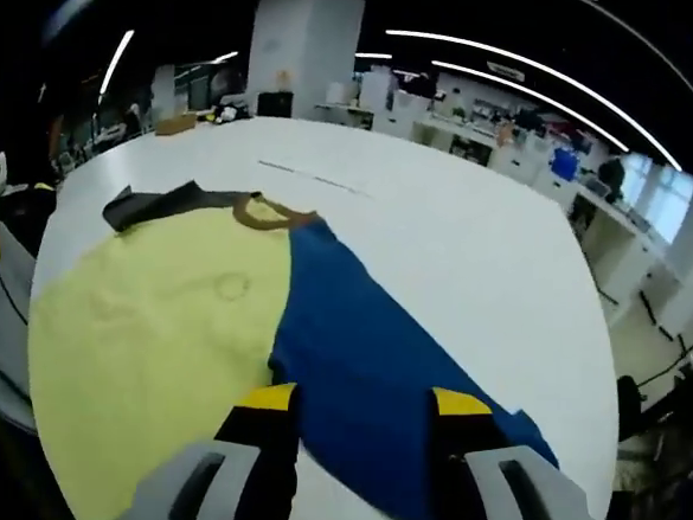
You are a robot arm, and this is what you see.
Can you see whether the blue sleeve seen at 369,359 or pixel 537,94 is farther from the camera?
Pixel 537,94
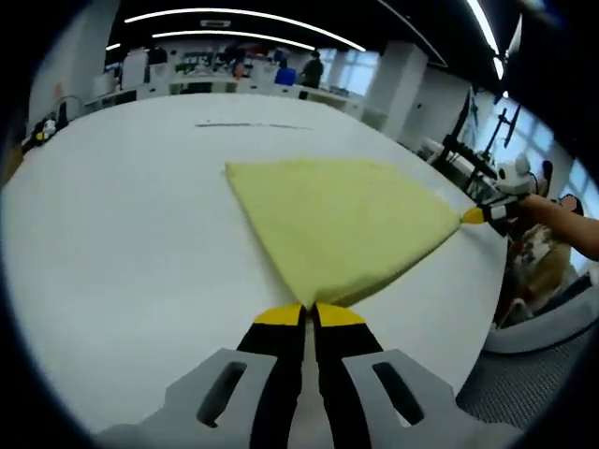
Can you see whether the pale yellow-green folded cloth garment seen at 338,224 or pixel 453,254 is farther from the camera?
Pixel 453,254
